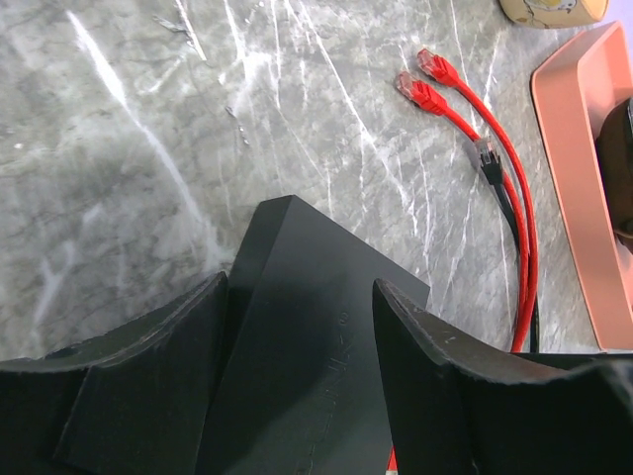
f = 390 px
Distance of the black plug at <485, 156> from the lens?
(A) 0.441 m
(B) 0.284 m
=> (B) 0.284 m
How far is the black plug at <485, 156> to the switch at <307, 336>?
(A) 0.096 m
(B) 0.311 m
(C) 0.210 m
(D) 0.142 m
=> (C) 0.210 m
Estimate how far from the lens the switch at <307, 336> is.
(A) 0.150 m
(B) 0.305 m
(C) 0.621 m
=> (A) 0.150 m
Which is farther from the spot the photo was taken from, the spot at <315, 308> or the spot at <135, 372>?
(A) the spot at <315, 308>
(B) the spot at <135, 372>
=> (A) the spot at <315, 308>
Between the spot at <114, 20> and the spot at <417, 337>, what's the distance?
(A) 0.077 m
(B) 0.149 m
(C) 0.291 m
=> (B) 0.149 m
